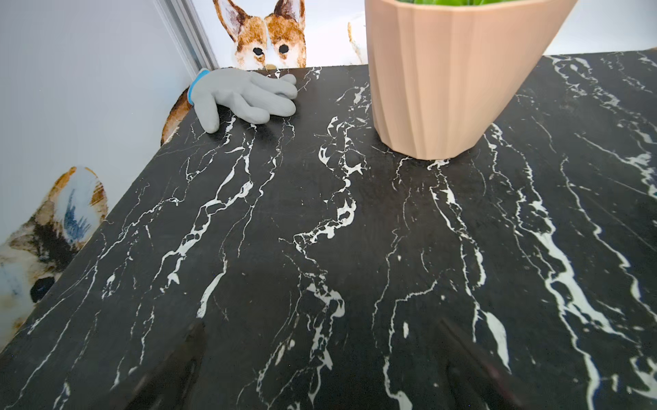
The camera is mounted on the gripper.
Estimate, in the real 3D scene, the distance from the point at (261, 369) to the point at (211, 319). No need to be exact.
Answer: 5 cm
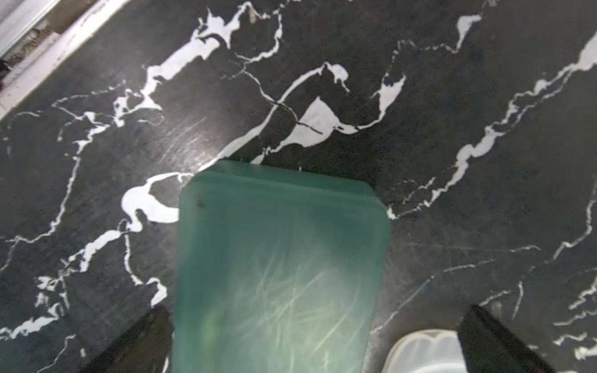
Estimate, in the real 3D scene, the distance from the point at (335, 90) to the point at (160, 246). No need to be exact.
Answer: 9 cm
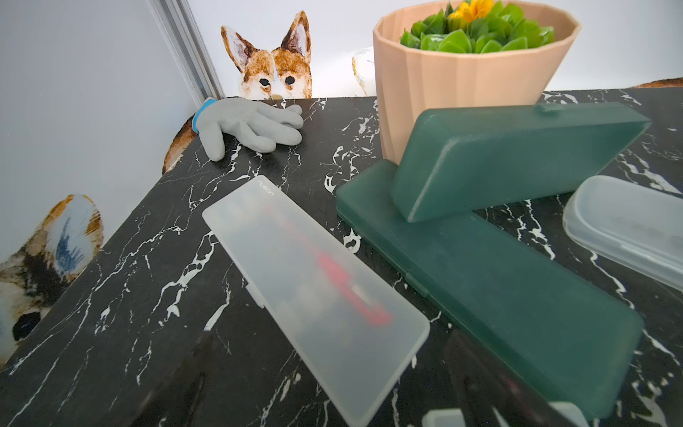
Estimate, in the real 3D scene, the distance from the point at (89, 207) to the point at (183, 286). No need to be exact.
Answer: 18 cm
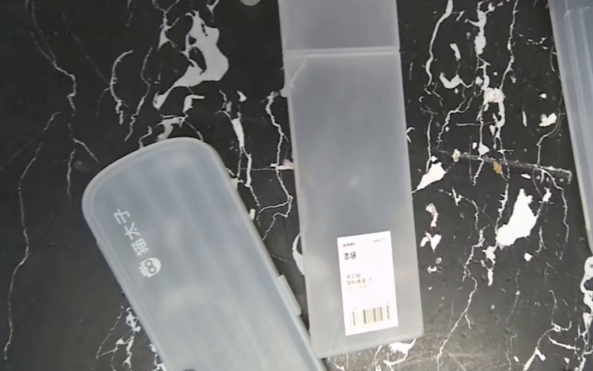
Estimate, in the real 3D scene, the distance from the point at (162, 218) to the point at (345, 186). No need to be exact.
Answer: 11 cm
